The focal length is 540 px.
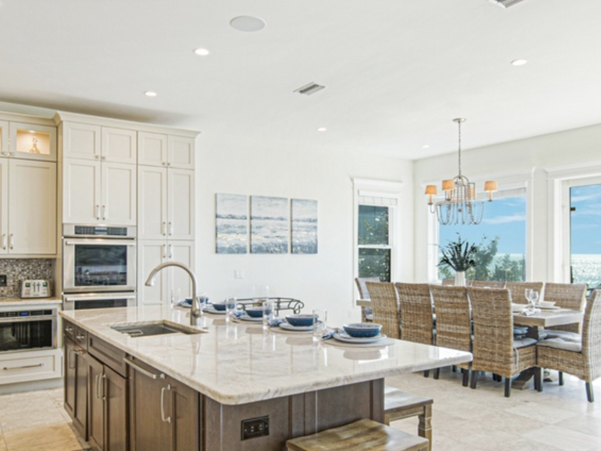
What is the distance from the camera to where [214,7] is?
3304mm

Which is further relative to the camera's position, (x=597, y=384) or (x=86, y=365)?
(x=597, y=384)

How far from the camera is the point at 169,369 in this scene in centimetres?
185

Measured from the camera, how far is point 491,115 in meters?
5.75

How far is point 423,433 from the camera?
2.46 metres

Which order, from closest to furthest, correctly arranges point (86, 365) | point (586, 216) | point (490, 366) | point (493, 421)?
point (86, 365) → point (493, 421) → point (490, 366) → point (586, 216)

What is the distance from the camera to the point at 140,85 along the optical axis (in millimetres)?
4784

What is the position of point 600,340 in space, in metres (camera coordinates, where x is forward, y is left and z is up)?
(4.64, -2.61, -1.01)

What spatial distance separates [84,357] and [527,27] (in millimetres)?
3487

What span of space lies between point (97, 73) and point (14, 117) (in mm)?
1242

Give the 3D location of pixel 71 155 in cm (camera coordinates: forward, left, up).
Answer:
(512, 217, 65)

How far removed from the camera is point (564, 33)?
3664 millimetres

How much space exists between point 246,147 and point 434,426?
4.19 m

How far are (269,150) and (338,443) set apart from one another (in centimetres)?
546

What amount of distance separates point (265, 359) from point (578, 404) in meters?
3.56

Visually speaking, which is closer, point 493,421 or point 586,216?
point 493,421

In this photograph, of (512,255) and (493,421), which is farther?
(512,255)

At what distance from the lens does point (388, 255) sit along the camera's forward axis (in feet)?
26.6

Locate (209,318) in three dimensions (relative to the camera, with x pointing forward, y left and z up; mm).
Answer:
(3319, 570, -588)

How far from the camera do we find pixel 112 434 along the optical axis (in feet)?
9.18

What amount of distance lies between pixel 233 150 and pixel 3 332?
10.8ft

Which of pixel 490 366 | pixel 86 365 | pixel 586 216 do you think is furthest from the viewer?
pixel 586 216

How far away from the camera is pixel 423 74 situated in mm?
4493
